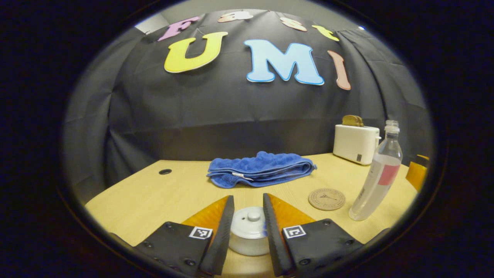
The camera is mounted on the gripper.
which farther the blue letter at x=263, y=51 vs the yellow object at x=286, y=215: The blue letter.
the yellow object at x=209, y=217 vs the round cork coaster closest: The yellow object.
